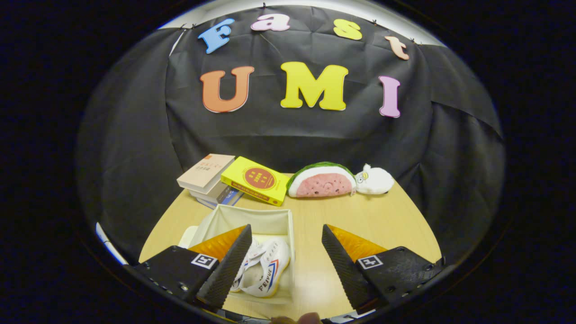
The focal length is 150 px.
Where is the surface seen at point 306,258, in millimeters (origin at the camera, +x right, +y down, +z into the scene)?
(42, 313, 337)

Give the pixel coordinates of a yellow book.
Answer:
[256,180]

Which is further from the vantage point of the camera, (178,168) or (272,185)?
(178,168)

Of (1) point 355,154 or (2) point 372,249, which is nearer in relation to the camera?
(2) point 372,249

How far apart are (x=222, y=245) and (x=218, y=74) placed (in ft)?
3.024

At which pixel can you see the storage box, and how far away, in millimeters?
(252, 220), 336 millimeters

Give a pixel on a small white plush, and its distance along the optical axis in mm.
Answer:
(375, 178), 576 mm

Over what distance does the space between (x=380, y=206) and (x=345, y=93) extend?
687 millimetres

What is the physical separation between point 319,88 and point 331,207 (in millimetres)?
672

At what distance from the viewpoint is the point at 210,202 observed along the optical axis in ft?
1.600

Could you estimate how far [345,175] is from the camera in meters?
0.574

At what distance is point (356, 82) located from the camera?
631 millimetres

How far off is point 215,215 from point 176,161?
32.64 inches

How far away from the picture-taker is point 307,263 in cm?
31.9

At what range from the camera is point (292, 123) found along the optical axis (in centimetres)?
76.1

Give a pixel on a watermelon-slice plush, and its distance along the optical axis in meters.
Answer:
(322,181), 0.557 meters

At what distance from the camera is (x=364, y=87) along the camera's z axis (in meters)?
0.642

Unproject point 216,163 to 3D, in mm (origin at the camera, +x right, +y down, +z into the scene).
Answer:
(-358, -6, 619)

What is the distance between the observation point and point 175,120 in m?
0.693

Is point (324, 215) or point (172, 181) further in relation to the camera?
point (172, 181)

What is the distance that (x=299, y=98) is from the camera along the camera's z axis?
2.283 ft
